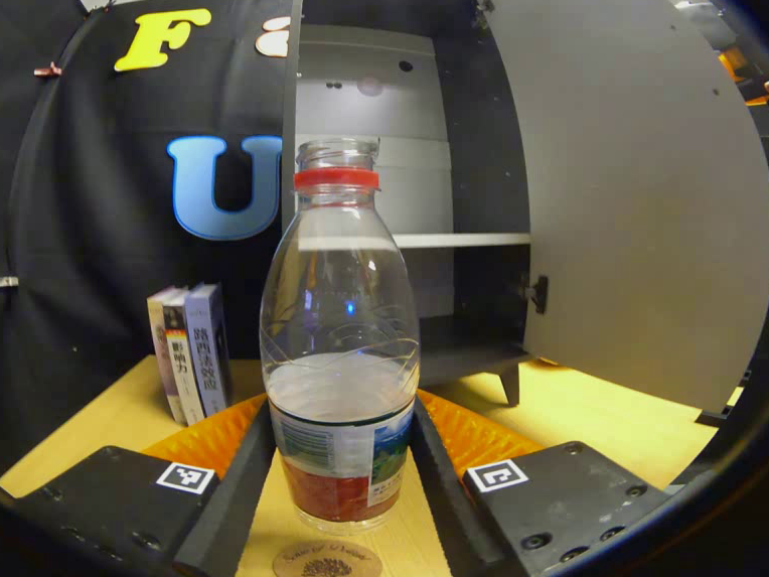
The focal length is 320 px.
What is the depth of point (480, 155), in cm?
56.8
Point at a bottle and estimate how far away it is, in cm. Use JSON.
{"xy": [338, 315], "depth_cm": 9.7}
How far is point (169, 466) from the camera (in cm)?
6.3
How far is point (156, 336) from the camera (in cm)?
40.3
